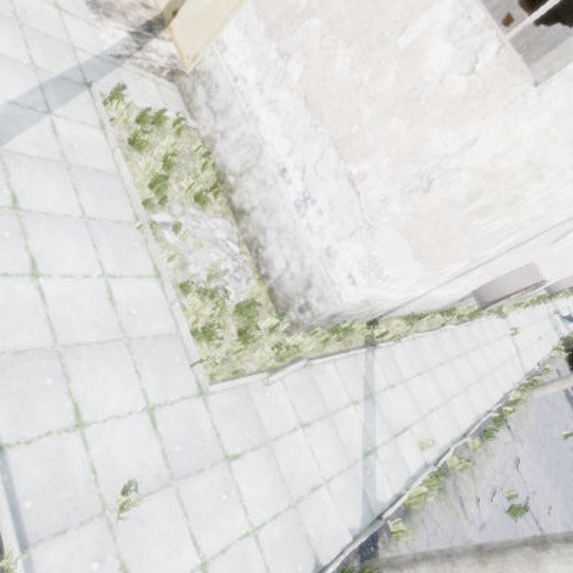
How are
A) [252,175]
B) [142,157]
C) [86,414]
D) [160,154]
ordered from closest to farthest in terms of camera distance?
1. [86,414]
2. [142,157]
3. [160,154]
4. [252,175]

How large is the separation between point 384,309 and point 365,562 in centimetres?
552

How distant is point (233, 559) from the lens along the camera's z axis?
5708 millimetres

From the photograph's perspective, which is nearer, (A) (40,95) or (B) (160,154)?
(A) (40,95)

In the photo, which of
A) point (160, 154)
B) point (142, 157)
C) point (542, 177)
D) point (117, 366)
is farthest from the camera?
point (160, 154)

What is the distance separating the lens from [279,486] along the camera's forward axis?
696cm

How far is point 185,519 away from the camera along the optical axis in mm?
5476

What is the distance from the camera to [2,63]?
6.93m

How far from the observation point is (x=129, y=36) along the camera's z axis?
394 inches

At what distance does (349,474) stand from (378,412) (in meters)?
2.21

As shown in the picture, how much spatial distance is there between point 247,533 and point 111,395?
2.66 meters

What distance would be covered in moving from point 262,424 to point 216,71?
297 inches

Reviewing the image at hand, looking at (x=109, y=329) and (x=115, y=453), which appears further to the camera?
(x=109, y=329)

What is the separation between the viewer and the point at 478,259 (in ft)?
32.9

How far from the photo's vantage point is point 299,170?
8.95m

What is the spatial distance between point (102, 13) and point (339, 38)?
5.26 meters

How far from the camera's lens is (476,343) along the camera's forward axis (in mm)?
18822

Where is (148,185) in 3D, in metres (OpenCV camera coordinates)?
(-2.51, -1.80, 8.15)

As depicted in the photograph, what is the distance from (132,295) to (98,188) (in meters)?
1.93

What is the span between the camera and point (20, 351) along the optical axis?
16.2 feet

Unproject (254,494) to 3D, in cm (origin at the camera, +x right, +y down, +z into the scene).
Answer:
(-48, 303, 651)

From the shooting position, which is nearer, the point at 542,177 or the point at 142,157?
the point at 542,177

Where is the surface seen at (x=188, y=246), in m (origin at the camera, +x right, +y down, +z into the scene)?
(-1.78, -0.71, 8.13)
